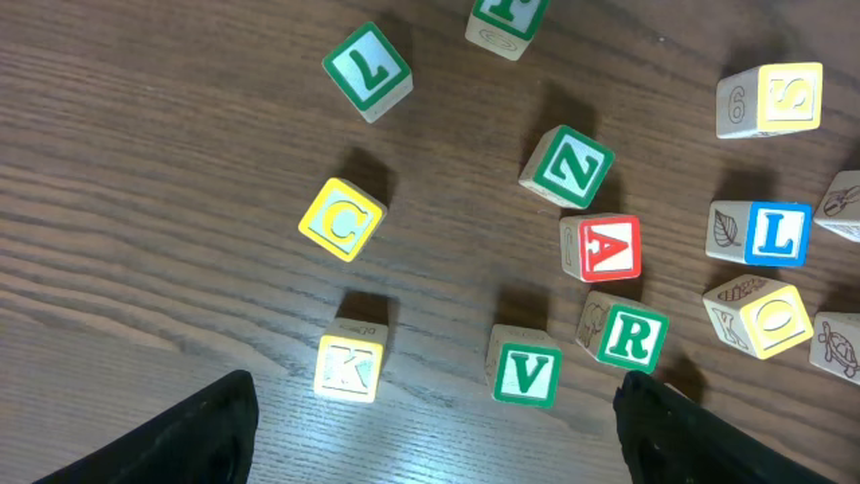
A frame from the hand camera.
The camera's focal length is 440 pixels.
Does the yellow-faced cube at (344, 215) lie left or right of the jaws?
Pretty sure it's left.
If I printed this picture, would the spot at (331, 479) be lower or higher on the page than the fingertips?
The spot at (331, 479) is lower in the picture.
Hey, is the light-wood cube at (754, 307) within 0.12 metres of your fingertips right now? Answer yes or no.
No
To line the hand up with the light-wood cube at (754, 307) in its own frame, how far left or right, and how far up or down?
Go 0.157 metres right and 0.048 metres down.
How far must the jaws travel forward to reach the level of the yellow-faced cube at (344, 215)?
That'd be 0.115 metres.
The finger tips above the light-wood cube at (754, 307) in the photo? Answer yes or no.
No.
